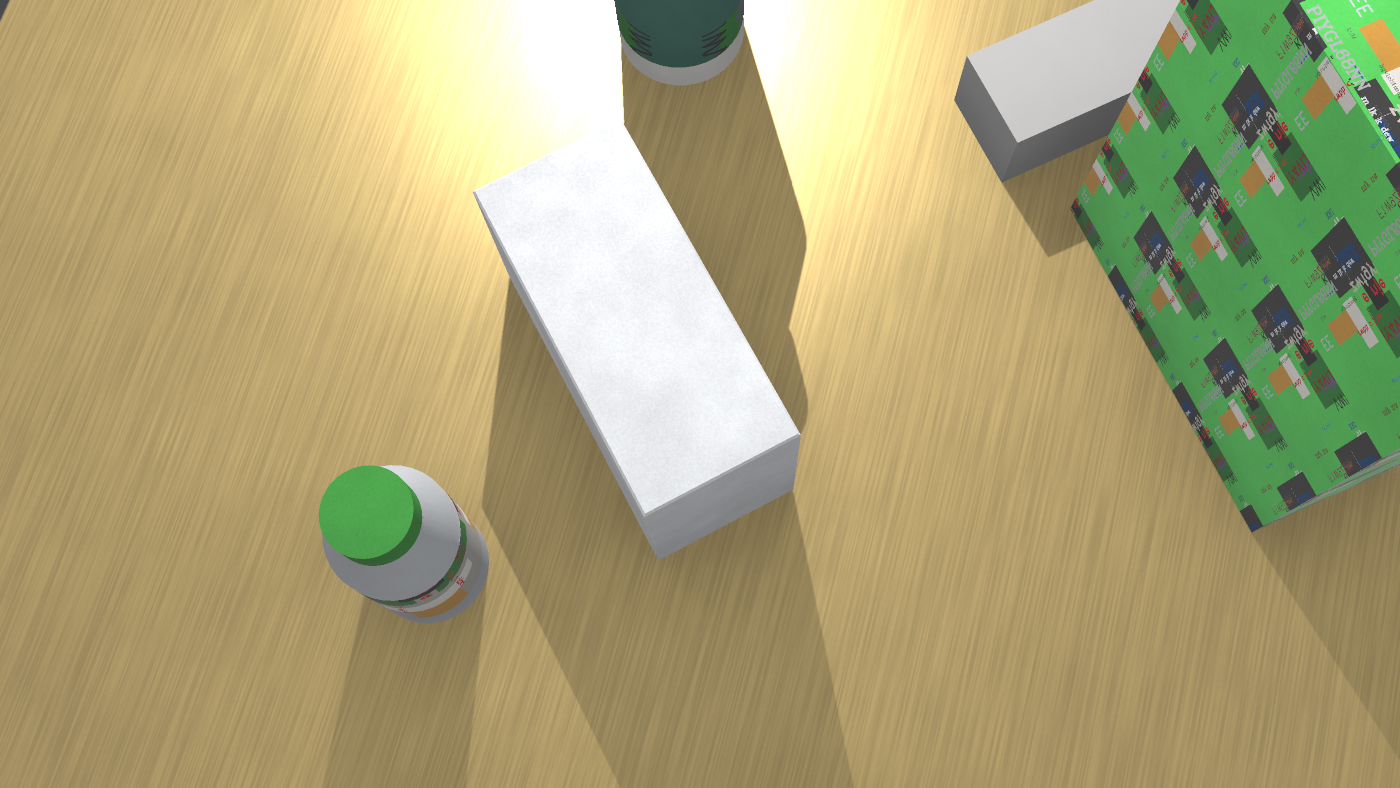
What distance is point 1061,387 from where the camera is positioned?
1.844 feet

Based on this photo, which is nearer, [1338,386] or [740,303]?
[1338,386]

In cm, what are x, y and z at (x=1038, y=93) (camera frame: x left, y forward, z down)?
(-13.0, 55.8, -11.5)

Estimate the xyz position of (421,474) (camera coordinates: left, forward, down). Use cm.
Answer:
(9.4, 48.8, 2.7)

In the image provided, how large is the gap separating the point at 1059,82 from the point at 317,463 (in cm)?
32.2

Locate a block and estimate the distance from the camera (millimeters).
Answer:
[1058, 81], 559 millimeters

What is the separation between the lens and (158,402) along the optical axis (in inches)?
22.49

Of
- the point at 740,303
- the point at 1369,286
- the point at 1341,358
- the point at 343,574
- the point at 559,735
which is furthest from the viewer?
the point at 740,303

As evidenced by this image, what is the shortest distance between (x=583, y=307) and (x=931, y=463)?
6.07 inches

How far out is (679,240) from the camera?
495 mm

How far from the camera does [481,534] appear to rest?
55.0 centimetres

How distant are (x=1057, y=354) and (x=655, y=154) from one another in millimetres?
180

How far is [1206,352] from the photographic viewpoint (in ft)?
1.69

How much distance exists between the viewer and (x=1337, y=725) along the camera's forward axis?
1.716 feet

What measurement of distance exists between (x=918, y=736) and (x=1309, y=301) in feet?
0.67

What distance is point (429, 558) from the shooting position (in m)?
0.47

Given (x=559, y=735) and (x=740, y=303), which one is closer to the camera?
(x=559, y=735)

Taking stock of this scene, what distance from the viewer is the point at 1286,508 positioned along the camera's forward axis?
0.51 metres

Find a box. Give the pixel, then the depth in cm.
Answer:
(642, 338), 48.5 cm
